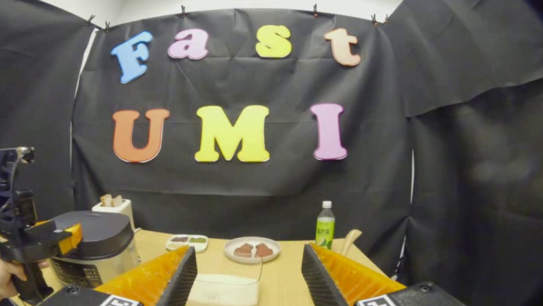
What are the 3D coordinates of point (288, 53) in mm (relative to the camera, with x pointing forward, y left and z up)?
(1167, -111, 635)

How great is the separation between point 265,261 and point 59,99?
4.789 feet

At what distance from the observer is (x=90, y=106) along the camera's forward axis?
3.005ft

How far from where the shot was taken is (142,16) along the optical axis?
109.2 cm

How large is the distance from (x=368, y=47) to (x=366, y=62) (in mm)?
144

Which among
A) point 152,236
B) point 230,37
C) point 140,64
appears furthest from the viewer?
point 230,37

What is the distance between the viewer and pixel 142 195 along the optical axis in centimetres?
95.2

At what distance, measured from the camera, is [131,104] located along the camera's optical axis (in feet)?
3.27

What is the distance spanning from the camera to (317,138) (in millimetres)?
1081

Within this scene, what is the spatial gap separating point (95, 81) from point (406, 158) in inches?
69.80

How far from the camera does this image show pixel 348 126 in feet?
3.56

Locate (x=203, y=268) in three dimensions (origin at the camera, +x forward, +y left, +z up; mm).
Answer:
(587, 200, -400)

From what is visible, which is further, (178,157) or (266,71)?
(266,71)

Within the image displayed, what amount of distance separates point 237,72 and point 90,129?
87.5 cm

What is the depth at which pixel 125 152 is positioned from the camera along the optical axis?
0.96 m

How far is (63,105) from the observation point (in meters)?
0.86

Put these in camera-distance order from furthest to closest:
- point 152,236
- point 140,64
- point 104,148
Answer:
1. point 140,64
2. point 104,148
3. point 152,236

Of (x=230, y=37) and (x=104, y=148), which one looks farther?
(x=230, y=37)

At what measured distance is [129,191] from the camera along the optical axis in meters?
0.93

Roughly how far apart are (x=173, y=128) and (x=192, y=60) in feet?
1.50

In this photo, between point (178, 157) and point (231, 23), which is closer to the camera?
point (178, 157)

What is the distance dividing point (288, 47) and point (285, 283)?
127.1 centimetres

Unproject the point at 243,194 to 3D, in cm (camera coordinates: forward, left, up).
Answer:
(103.9, 12.9, -22.0)
